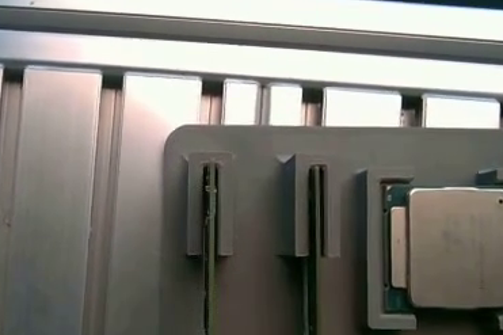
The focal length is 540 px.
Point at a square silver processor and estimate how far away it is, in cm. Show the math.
Location: (461, 227)
Endpoints: (460, 189), (460, 308)
Size in pixels = 308 - 189 = 119 px
Real size: about 4.2 cm
Distance = focal length * real size / size in pixels = 540 * 4.2 / 119 = 19.1 cm
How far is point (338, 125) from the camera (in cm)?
21.1
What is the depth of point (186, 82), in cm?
21.3
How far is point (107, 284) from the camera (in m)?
0.207
